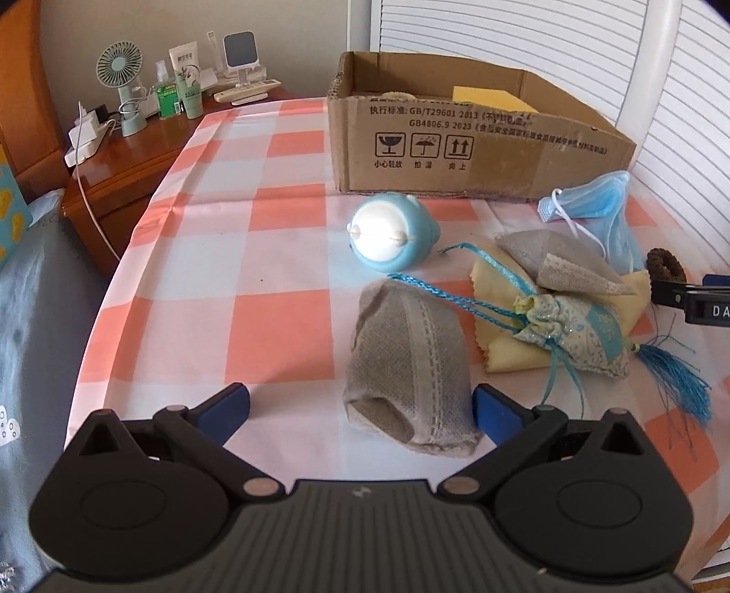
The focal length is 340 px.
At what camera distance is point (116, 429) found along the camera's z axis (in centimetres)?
6.9

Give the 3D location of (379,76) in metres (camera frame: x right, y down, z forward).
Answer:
(0.023, -0.299, 0.368)

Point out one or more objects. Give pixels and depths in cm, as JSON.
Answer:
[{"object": "patterned sachet", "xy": [580, 333], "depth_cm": 14.2}, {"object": "grey non-woven pouch", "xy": [407, 374], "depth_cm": 13.1}, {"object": "yellow cloth", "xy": [502, 347], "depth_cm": 15.6}, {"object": "checked tablecloth", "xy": [256, 228], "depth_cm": 22.4}, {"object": "blue-and-white round toy", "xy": [388, 233], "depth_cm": 16.8}]

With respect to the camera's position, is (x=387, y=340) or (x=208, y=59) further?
(x=208, y=59)

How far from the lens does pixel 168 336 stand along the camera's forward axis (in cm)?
16.9

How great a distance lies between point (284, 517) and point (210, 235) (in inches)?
8.31

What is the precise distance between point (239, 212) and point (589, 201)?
26.5 cm

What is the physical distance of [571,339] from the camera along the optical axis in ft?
0.47

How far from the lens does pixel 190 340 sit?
0.17 meters

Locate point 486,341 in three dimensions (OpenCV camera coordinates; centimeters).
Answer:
(6.3, 1.8, 16.4)

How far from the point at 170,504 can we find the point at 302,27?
3.379ft

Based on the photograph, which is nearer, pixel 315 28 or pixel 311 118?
pixel 311 118

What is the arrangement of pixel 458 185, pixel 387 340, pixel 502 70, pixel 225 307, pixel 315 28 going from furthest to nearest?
pixel 315 28 → pixel 502 70 → pixel 458 185 → pixel 225 307 → pixel 387 340

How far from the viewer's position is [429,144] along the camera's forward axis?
211 mm

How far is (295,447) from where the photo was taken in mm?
138

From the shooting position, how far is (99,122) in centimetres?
50.7

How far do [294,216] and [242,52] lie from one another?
1.803 ft

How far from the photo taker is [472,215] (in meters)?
0.24
